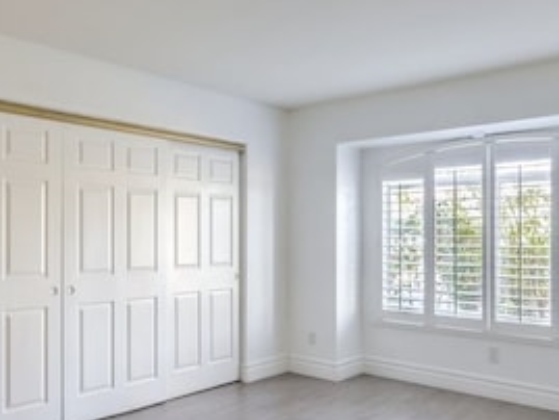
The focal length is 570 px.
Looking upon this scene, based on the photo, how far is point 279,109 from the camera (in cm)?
580

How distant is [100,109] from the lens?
3.91 m

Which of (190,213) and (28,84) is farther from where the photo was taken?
(190,213)

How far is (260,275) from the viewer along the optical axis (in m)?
5.49

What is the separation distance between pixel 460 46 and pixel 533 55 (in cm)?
62

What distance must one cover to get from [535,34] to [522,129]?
51.0 inches

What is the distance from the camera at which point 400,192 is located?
585 cm

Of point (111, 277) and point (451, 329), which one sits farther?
point (451, 329)

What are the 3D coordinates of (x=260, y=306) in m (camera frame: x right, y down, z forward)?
(-0.22, 0.93, 5.47)

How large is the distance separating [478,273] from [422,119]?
143cm

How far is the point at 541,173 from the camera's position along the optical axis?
5.21 metres

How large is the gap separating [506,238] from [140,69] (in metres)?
3.35

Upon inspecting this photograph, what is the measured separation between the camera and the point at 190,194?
15.7 feet

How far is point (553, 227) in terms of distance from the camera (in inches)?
202

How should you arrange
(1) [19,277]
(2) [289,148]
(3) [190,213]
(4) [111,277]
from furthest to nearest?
(2) [289,148]
(3) [190,213]
(4) [111,277]
(1) [19,277]

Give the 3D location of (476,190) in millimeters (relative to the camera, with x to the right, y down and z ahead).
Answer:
(1622, -150, 5480)

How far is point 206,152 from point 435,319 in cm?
259

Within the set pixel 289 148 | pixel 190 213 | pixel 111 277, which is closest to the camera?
pixel 111 277

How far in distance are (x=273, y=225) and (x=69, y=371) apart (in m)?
2.60

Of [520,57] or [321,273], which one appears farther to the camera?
[321,273]

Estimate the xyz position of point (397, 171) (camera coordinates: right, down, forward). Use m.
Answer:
(1.04, -0.35, 5.84)

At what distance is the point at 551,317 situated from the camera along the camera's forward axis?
5099 millimetres

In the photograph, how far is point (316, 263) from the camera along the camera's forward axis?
5.65 m
